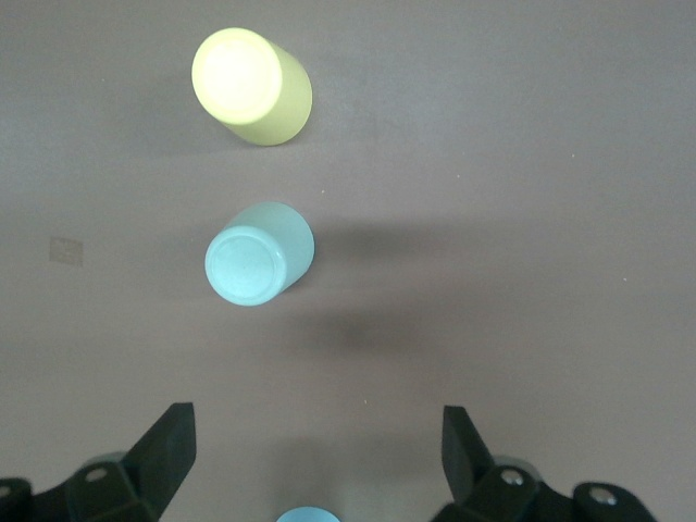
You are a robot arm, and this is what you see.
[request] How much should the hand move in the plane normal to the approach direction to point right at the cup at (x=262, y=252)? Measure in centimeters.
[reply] You'd move 4.6cm left and 5.3cm up.
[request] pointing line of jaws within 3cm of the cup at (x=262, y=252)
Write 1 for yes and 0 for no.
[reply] 0
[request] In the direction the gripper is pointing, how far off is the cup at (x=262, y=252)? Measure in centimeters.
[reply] Around 12.2cm forward.
